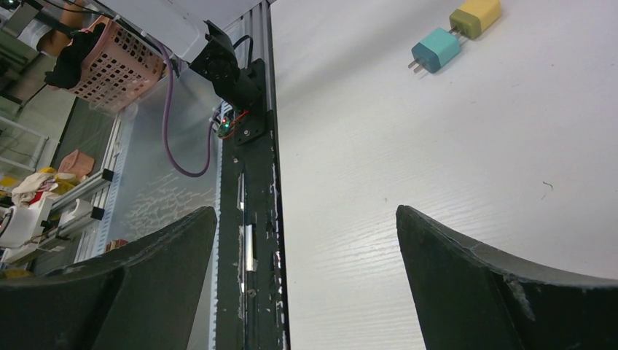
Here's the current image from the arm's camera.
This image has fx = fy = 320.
Would the teal plug @ (436, 49) be close enough for the gripper fingertips to reach if they can move at most 80 centimetres in a straight line? Answer yes or no.
yes
what's the camera-frame offset from the teal plug @ (436, 49) to the yellow plug @ (477, 14) (left/right, up/down, forward/back)?
4.5 centimetres to the right, 3.8 centimetres up and 1.3 centimetres back
